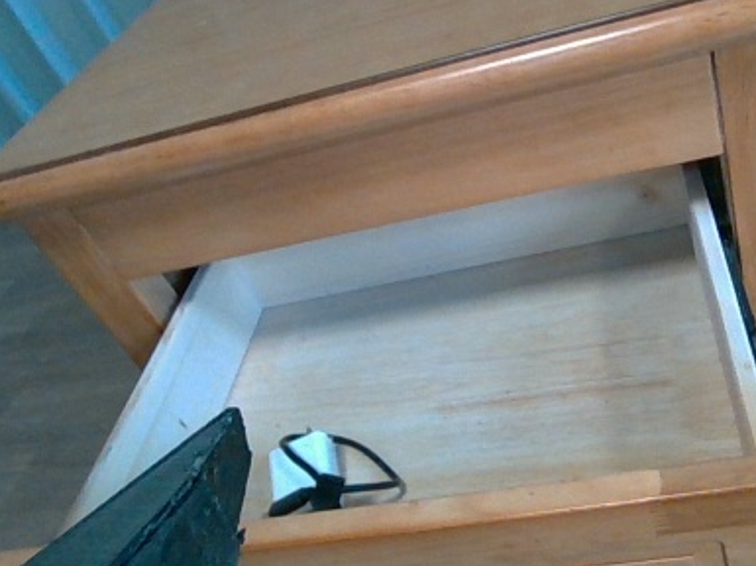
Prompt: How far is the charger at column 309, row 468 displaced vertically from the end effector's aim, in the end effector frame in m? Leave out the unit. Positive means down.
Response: 0.240

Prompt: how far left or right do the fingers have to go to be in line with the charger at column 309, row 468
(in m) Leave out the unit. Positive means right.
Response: -0.106

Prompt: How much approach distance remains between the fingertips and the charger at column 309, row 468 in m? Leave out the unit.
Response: 0.228

